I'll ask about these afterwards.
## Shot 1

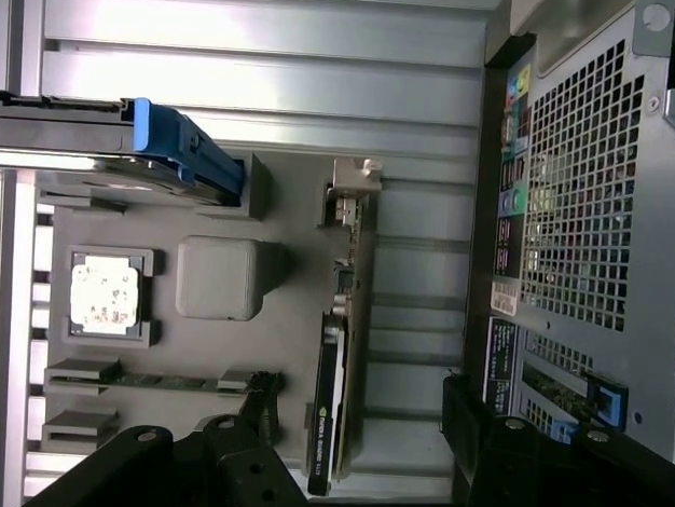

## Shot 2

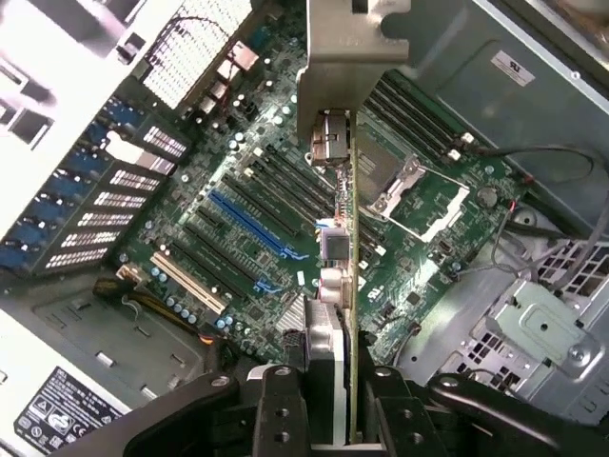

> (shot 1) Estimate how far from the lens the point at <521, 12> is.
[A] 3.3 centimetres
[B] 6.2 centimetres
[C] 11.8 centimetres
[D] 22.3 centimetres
[D]
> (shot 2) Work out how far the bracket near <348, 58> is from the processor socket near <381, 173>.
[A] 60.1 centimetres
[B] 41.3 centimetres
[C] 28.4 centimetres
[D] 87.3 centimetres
[C]
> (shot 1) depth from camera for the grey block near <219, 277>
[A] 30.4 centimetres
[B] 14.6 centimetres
[B]
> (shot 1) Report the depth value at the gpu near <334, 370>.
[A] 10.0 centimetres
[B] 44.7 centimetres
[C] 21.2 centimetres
[C]
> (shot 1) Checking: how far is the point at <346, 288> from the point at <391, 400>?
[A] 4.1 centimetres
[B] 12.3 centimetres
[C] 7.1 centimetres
[B]
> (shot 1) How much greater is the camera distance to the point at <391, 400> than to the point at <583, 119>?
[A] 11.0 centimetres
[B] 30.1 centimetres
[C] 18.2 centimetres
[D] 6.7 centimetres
[A]
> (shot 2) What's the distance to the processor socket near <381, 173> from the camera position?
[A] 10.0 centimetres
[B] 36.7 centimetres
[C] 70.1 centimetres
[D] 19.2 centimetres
[B]
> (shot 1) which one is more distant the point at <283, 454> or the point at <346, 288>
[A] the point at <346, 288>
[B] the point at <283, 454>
[B]
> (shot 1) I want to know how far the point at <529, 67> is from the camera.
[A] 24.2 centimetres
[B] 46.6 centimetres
[A]
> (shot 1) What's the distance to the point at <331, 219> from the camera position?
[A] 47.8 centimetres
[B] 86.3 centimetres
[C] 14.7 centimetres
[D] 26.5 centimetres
[D]
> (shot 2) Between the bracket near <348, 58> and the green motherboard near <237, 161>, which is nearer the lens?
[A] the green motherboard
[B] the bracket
[B]
